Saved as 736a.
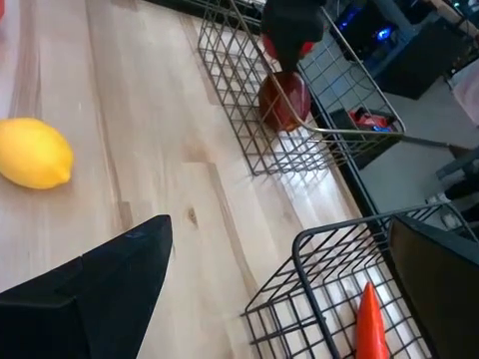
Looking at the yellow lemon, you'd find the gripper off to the right in this shot.
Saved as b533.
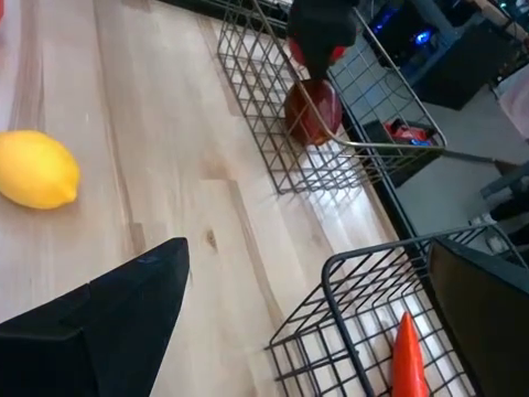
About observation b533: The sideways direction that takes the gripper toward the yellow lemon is left.
